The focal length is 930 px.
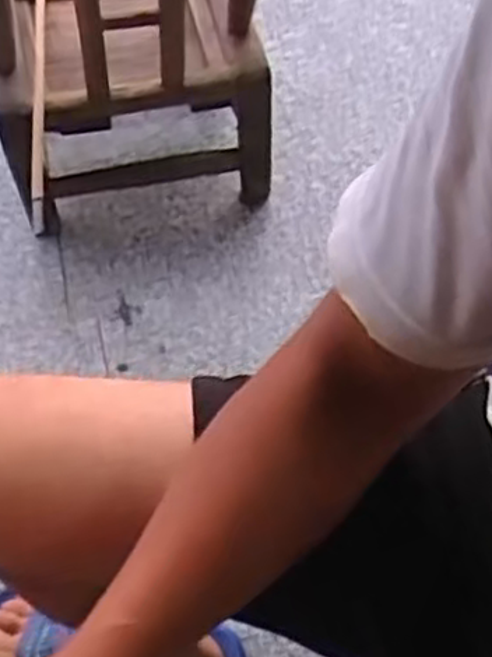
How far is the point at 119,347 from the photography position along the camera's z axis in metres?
1.055

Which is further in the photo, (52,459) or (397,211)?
(52,459)

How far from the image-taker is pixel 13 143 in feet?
3.281

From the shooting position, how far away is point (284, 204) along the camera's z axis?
117.7 centimetres

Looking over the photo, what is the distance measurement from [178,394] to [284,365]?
11.2cm

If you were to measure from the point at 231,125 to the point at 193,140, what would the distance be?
54mm

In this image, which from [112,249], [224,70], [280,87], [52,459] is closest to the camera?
[52,459]

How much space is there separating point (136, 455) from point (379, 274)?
0.636 feet

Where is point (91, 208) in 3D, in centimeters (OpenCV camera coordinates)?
(-19.5, -15.1, 115.9)

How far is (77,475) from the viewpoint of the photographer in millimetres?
511

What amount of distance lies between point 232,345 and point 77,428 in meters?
0.555

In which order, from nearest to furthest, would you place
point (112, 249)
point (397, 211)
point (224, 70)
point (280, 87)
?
point (397, 211) → point (224, 70) → point (112, 249) → point (280, 87)

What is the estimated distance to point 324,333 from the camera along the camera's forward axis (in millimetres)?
445

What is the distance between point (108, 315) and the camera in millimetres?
1082

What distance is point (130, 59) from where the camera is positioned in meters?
1.042

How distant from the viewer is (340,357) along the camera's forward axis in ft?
1.442

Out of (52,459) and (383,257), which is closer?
(383,257)

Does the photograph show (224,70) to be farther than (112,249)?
No

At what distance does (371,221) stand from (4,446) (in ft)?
0.807

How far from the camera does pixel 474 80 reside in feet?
1.022

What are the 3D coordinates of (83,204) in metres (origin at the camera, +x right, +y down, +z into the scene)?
(-0.205, -0.156, 1.157)

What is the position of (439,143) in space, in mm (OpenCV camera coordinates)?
(71, -68, 341)

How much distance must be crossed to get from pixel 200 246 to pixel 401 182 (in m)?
0.792
